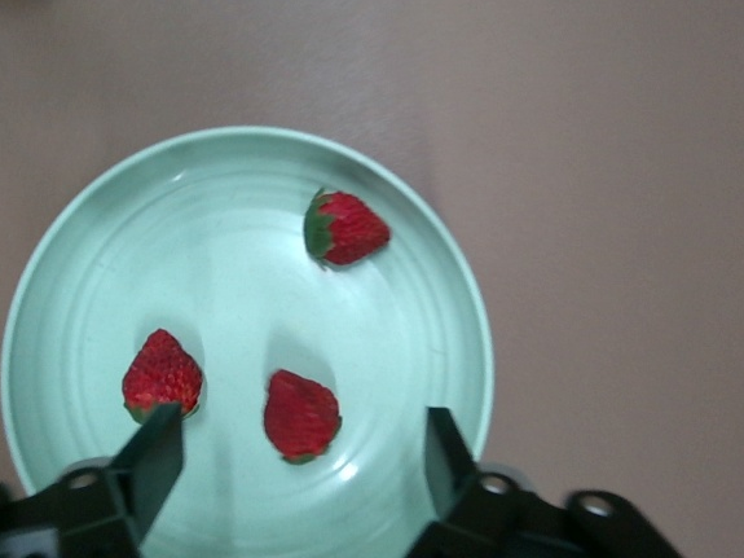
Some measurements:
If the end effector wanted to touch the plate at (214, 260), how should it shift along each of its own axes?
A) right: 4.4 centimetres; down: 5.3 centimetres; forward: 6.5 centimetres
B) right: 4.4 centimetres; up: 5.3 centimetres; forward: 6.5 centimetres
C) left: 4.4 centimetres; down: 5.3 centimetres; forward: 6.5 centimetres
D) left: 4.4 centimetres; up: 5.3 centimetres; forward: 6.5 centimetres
D
